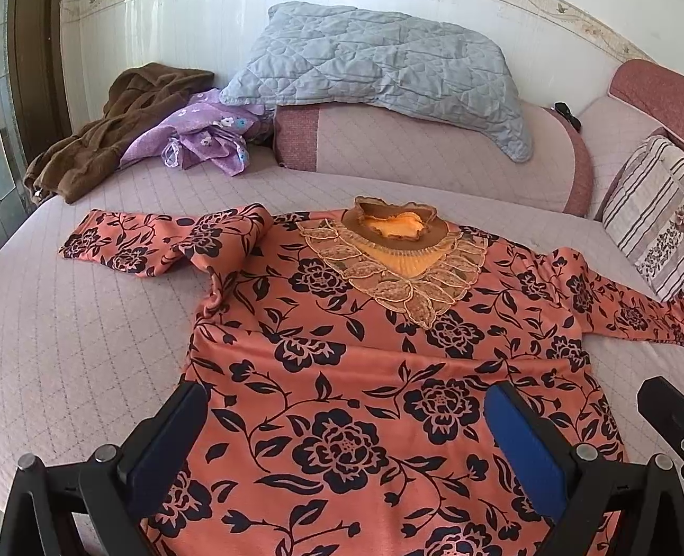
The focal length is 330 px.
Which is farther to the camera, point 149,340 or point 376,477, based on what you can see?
point 149,340

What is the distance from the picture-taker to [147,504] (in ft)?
0.183

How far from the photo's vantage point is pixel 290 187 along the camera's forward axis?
0.573 meters

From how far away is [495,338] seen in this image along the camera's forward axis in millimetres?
348

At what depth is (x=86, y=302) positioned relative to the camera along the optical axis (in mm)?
318

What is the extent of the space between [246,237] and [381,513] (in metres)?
0.310

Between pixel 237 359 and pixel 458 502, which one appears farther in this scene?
pixel 237 359

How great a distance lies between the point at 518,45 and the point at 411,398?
0.973 m

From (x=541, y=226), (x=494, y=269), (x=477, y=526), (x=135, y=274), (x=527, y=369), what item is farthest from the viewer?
(x=541, y=226)

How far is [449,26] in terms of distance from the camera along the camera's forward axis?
0.589 meters

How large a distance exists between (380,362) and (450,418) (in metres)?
0.083

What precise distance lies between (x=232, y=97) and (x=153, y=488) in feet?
2.109

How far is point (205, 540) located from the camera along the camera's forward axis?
0.165 meters

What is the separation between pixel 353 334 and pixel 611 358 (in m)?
0.383

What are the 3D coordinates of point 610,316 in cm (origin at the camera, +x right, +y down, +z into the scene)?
(43.5, 5.8, 39.5)

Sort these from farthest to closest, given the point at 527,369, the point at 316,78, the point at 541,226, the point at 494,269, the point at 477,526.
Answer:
the point at 541,226 → the point at 316,78 → the point at 494,269 → the point at 527,369 → the point at 477,526

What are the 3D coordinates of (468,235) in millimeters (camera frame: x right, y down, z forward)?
(202, -68, 492)

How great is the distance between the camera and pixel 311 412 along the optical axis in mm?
257

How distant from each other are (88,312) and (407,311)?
388mm

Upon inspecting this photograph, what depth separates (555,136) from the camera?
0.614 meters

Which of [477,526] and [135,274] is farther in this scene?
[135,274]

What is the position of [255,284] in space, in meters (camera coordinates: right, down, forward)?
(-0.101, 0.007, 0.374)

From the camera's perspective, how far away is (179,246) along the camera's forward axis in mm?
306
